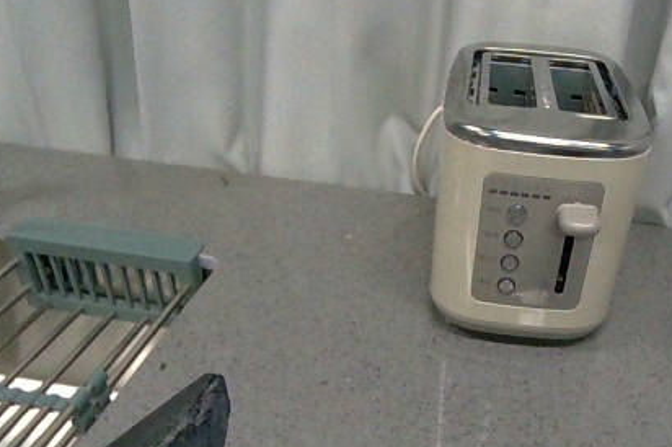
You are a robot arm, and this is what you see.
Is the toaster at (545, 196) positioned less than 20 centimeters from the arm's fingertips?
Options: No | Yes
No

